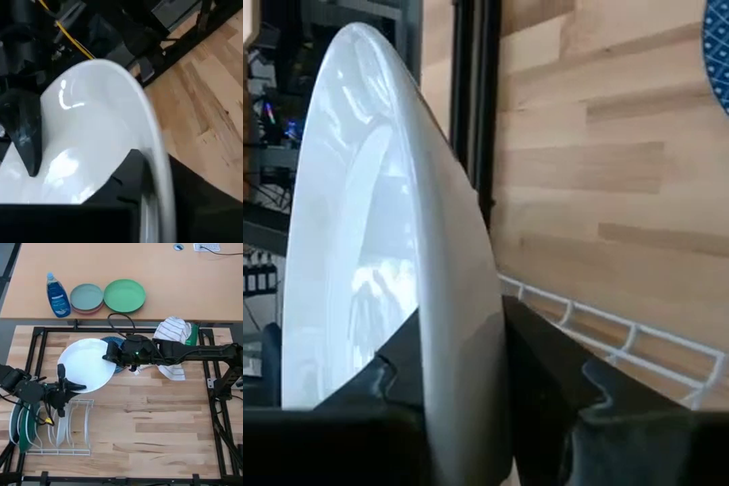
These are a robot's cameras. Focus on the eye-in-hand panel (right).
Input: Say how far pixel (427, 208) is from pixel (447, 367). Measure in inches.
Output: around 1.1 inches
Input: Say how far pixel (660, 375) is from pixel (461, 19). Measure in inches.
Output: around 18.3 inches
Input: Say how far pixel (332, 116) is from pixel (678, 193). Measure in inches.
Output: around 11.2 inches
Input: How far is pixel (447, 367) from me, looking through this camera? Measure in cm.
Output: around 6.8 centimetres
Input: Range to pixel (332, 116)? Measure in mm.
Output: around 192 millimetres
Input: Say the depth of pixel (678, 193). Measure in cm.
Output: around 36.9 centimetres
